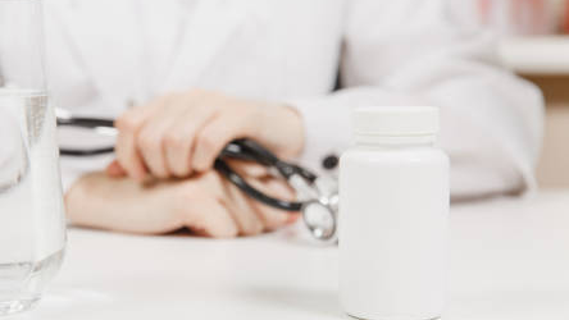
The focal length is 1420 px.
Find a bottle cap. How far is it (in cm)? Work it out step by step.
Location: (396, 120)
Edge pixels: (354, 122), (438, 120)
Span in pixels = sqrt((438 - 354)^2 + (122 - 120)^2) = 84 px
Physical span ≈ 3.5 cm
Distance from the camera = focal length * physical span / span in pixels = 1420 * 3.5 / 84 = 59.2 cm
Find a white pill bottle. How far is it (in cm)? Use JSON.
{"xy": [395, 216], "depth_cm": 59.0}
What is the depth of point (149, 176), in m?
0.85
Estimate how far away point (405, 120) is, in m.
0.59
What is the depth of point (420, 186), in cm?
59.0
